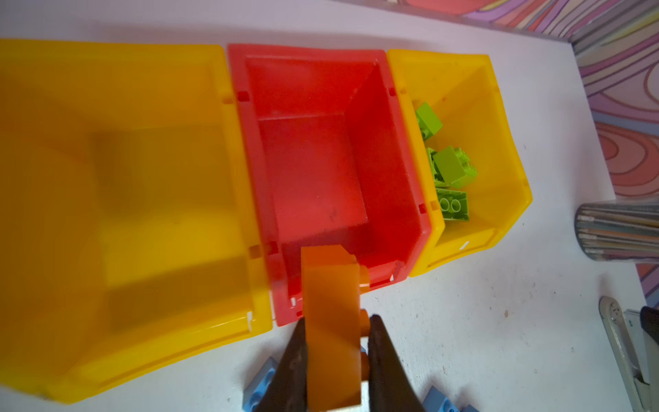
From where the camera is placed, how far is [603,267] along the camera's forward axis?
359mm

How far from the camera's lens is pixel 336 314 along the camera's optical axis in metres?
0.080

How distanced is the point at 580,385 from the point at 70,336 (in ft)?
1.744

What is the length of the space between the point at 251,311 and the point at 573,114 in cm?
57.4

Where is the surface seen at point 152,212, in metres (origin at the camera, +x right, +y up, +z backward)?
(-0.142, -0.008, -0.184)

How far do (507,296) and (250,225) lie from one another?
0.325 metres

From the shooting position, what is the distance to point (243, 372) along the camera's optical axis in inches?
7.43

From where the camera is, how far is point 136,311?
17.1 centimetres

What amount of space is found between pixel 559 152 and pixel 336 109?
384 mm

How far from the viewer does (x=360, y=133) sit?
22.7 cm

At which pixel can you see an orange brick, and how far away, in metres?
(330, 303), 0.080 metres

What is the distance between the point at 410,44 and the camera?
305 millimetres

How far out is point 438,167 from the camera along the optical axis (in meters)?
0.229

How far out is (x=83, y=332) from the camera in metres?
0.136

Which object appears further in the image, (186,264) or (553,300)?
(553,300)

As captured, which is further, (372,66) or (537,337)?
(537,337)

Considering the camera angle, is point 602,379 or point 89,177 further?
point 602,379

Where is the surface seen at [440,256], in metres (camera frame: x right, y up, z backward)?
(0.105, -0.049, -0.222)
